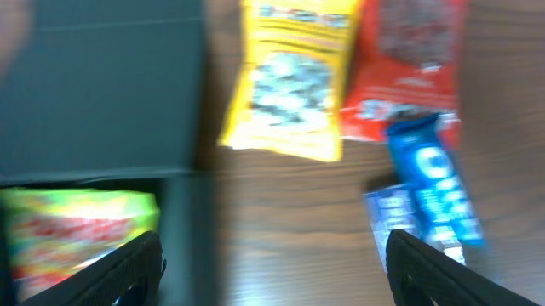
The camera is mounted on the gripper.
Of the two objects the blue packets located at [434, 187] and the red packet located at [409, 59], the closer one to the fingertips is the blue packets.
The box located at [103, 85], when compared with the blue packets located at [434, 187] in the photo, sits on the left.
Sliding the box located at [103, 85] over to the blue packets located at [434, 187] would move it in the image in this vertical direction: down.
